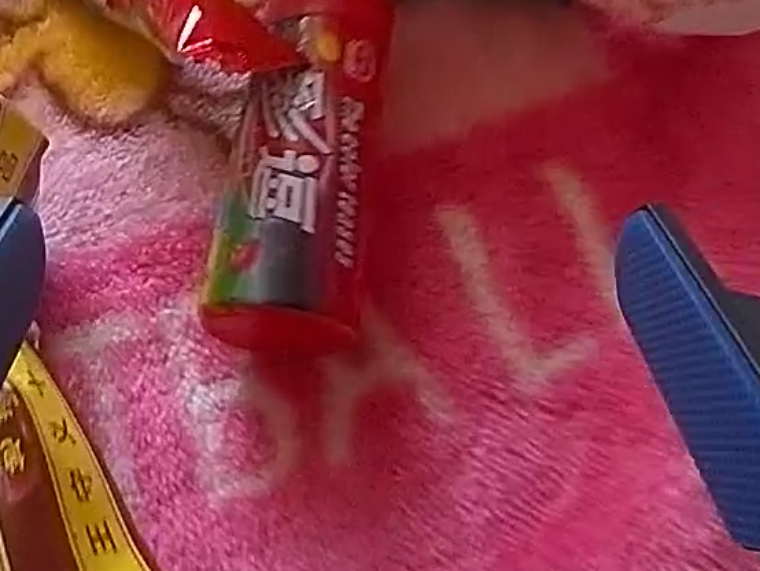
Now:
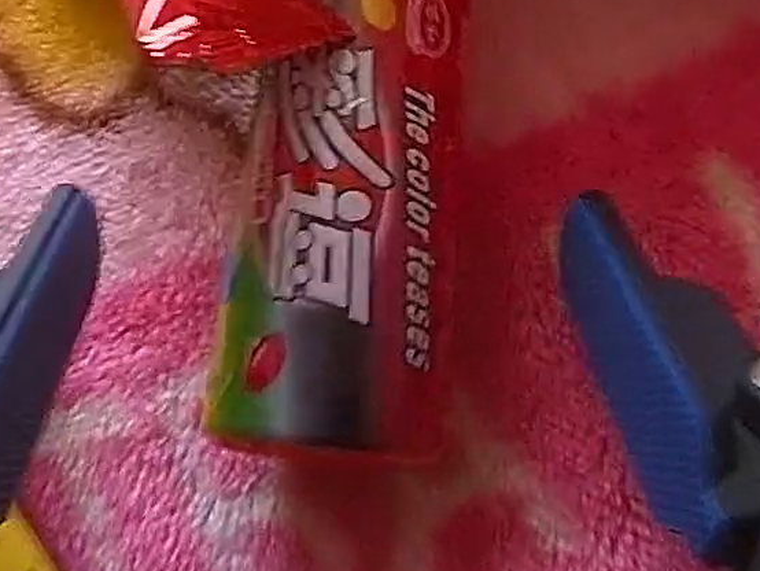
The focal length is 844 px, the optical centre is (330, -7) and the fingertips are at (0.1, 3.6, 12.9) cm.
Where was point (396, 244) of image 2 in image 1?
[332, 189]
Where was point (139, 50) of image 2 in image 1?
[163, 73]
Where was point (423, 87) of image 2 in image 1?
[355, 97]
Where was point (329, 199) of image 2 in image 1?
[291, 160]
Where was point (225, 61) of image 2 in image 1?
[230, 70]
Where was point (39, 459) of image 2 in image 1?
[66, 359]
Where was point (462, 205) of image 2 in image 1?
[379, 185]
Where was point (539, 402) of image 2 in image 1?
[427, 320]
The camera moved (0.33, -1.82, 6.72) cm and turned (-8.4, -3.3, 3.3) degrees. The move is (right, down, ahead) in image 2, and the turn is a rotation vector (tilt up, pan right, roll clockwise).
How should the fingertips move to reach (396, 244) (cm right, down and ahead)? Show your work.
Match in image 1: (332, 189)
Lens distortion: small
Without the rotation = (332, 189) rotated by (8.4, 3.3, -3.3) degrees = (388, 60)
Parallax in y = 60 − 244 = -184 px
Pixels from centre = 60 − (-7) = 67 px
Depth = (focal length × move down − pixels from centre × move ahead) ÷ parallax = (844 × (-1.82) − 67 × 6.72) ÷ (-184) = (-1536.08 − 450.24) ÷ (-184) = -1986.32 ÷ (-184) = 10.8 cm
Right of the camera = (x − centre x) × depth ÷ focal length = (396 − 330) × 10.8 ÷ 844 = 0.8 cm
Down from the camera = (y − centre y) × depth ÷ focal length = (244 − (-7)) × 10.8 ÷ 844 = 3.2 cm
From the fingertips = (right, down, depth) − fingertips = (0.8, 3.2, 10.8) − (0.1, 3.6, 12.9) = (0.7, -0.4, -2.1) cm
If I closed now, would that point be between the fingertips? yes
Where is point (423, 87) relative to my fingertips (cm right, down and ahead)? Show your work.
Match in image 1: (355, 97)
Lens distortion: small
Without the rotation = (355, 97) rotated by (8.4, 3.3, -3.3) degrees = (406, -30)
Parallax in y = -30 − 87 = -117 px
Pixels from centre = -30 − (-7) = -23 px
Depth = (focal length × move down − pixels from centre × move ahead) ÷ parallax = (844 × (-1.82) − (-23) × 6.72) ÷ (-117) = (-1536.08 − (-154.56)) ÷ (-117) = -1381.52 ÷ (-117) = 11.8 cm
Right of the camera = (x − centre x) × depth ÷ focal length = (423 − 330) × 11.8 ÷ 844 = 1.3 cm
Down from the camera = (y − centre y) × depth ÷ focal length = (87 − (-7)) × 11.8 ÷ 844 = 1.3 cm
From the fingertips = (right, down, depth) − fingertips = (1.3, 1.3, 11.8) − (0.1, 3.6, 12.9) = (1.2, -2.3, -1.1) cm
If I closed now, would that point be between the fingertips? no
